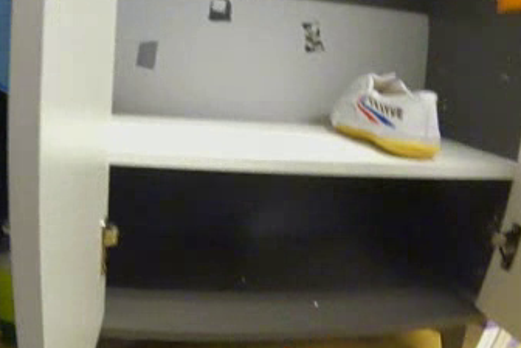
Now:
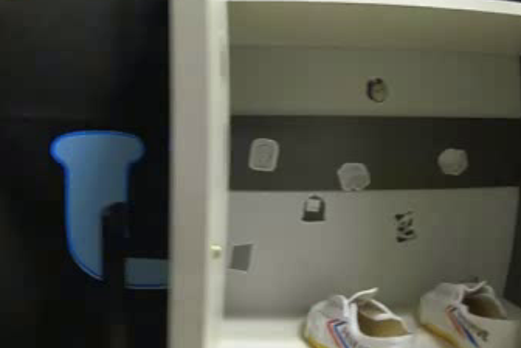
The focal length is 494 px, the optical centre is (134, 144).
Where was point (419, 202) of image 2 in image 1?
[326, 14]
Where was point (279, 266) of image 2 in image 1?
[186, 67]
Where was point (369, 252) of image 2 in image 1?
[278, 59]
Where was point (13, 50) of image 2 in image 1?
out of view
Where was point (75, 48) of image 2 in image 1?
out of view
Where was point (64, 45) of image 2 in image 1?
out of view
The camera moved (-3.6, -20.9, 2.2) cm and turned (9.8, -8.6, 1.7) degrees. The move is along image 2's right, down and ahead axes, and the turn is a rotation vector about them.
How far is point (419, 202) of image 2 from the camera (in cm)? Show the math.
In image 1: (326, 14)
Lens distortion: too large to triangulate
Depth by eye ≈ 64.7 cm
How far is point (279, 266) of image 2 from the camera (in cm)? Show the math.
In image 1: (186, 67)
Lens distortion: too large to triangulate
Depth by eye ≈ 69.2 cm
